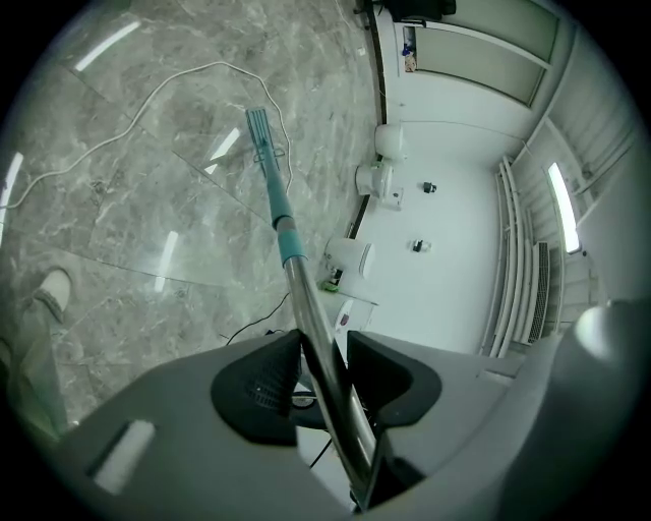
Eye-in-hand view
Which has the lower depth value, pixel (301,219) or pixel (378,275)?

pixel (301,219)

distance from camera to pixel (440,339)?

Its depth is about 1.74 meters.

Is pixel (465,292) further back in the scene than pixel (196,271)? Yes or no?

Yes

